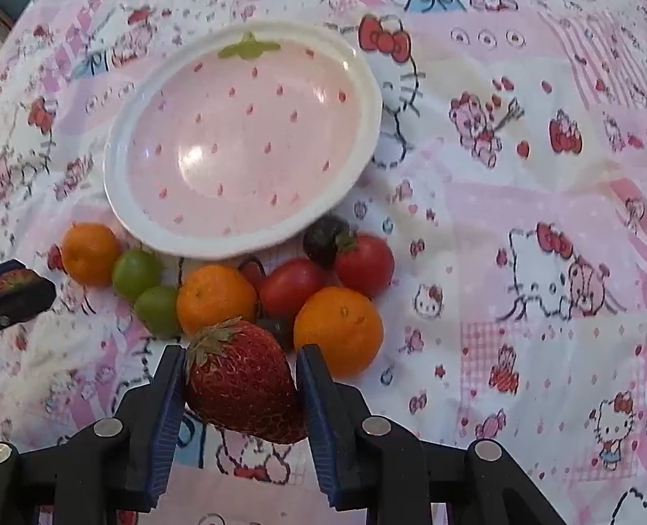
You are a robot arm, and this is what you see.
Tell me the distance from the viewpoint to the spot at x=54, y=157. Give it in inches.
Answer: 10.9
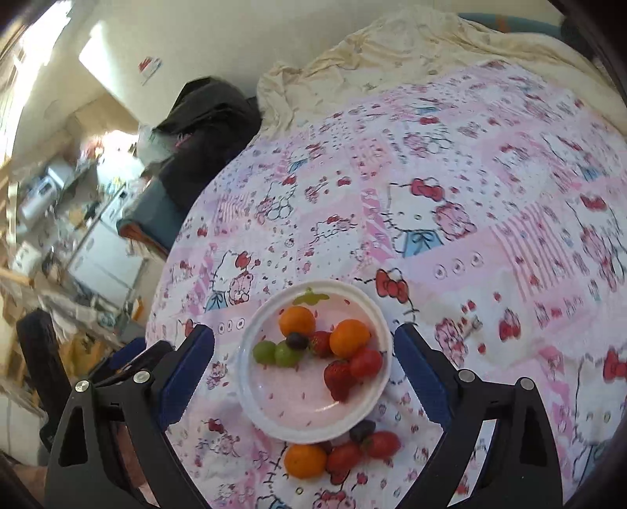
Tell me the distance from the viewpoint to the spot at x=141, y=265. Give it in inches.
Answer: 91.8
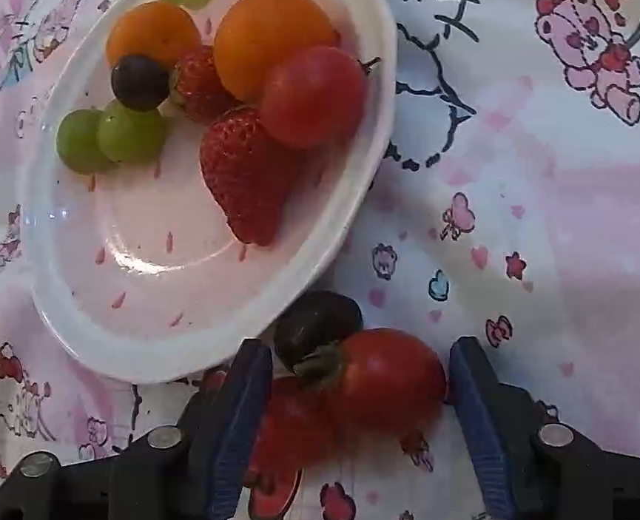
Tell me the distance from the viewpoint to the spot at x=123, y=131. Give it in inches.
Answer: 7.0
